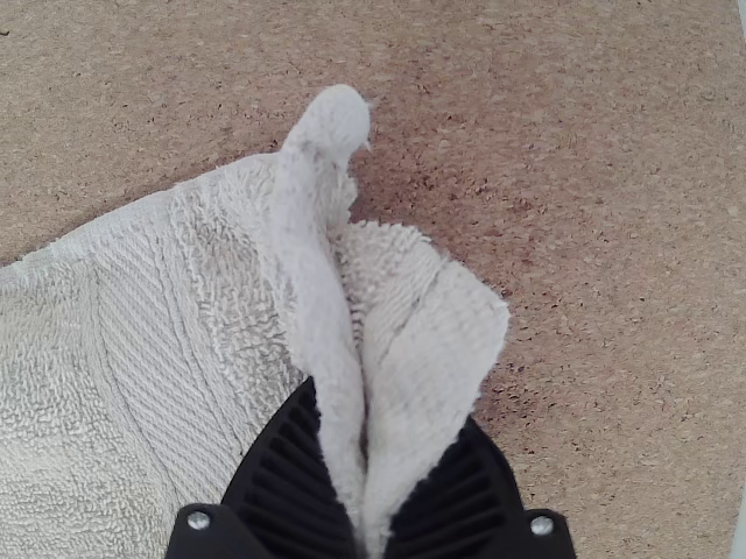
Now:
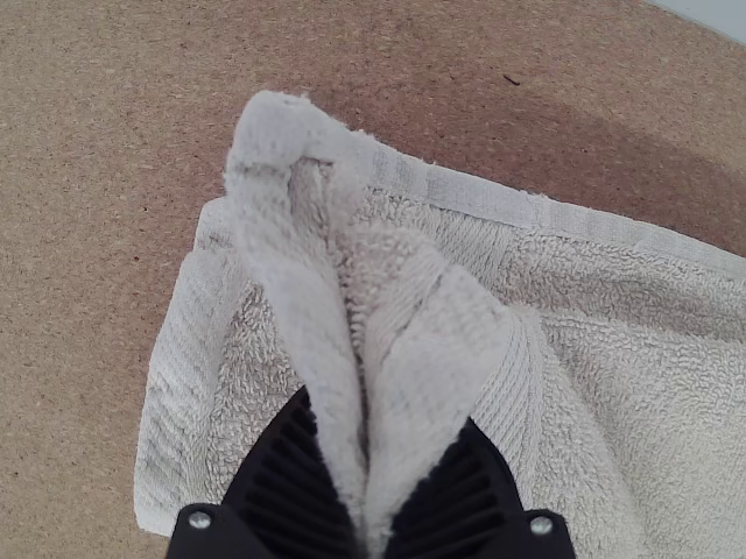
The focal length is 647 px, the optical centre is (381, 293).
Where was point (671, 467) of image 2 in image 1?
hidden
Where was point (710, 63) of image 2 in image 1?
out of view
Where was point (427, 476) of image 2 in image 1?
moved
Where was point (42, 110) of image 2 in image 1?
out of view
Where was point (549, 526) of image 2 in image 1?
on the gripper
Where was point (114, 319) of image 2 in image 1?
out of view
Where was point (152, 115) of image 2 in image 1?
out of view
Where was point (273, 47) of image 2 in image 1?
out of view
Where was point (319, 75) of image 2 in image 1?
out of view
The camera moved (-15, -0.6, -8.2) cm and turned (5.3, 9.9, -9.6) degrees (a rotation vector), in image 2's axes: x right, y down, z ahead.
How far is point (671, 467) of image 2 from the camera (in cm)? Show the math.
Same point in image 1: hidden, so can't triangulate
Estimated depth ≈ 18.4 cm
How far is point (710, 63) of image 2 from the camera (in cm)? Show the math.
Same point in image 1: out of view, so can't triangulate
Estimated depth ≈ 20.5 cm
